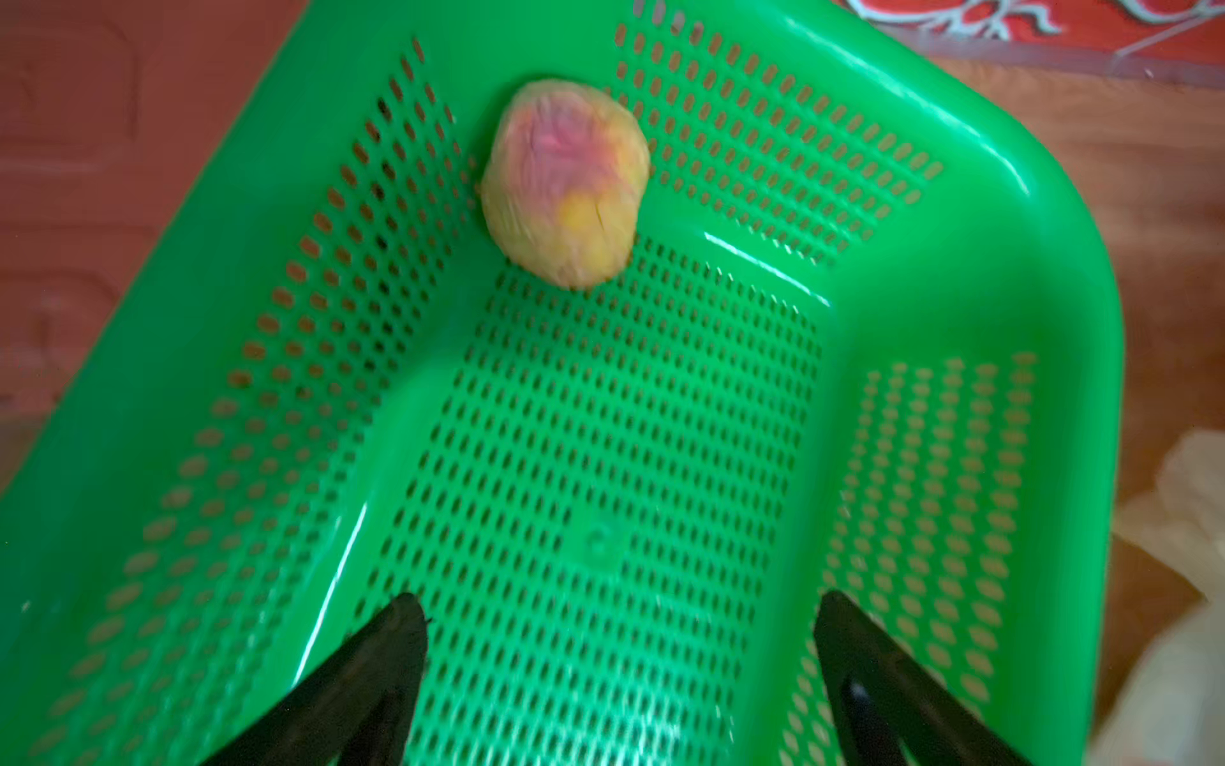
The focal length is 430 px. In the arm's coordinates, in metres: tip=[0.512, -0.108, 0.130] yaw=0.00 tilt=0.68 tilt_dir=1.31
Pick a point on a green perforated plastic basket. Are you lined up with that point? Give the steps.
Green perforated plastic basket: at (1035, 279)
Where the gripper would land, going straight down: (574, 535)
Offset right in the image ≈ 0.159 m
Offset up in the image ≈ 0.090 m
Image right, in the arm's axes = (cos(yaw), sin(yaw)) = (cos(0.00), sin(0.00)) = (1.000, 0.000)
Image up, in the arm's axes = (-sin(yaw), cos(yaw)) = (0.000, 1.000)
Move = offset right × image right + offset up × image up = 0.159 × (1.000, 0.000) + 0.090 × (0.000, 1.000) = (0.159, 0.090) m
Goal = tip + move = (0.512, -0.108) + (0.159, 0.090) = (0.671, -0.018) m
Length of the move = √(0.159² + 0.090²) = 0.183 m
Lined up (within 0.02 m)? 0.183 ≥ 0.02, so no
